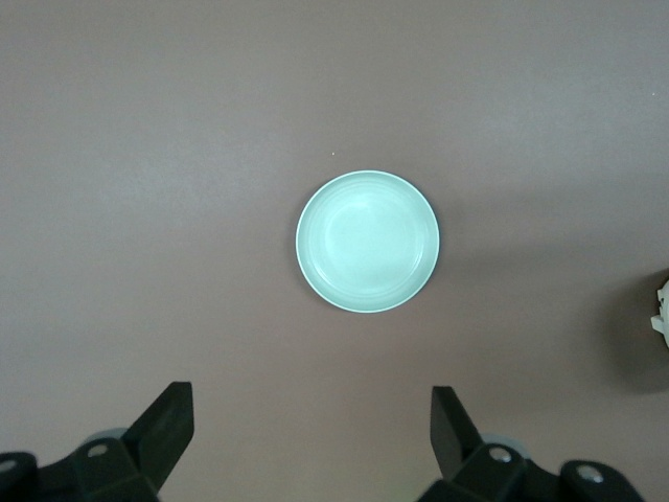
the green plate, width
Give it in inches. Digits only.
7.3
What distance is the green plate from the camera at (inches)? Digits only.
21.2
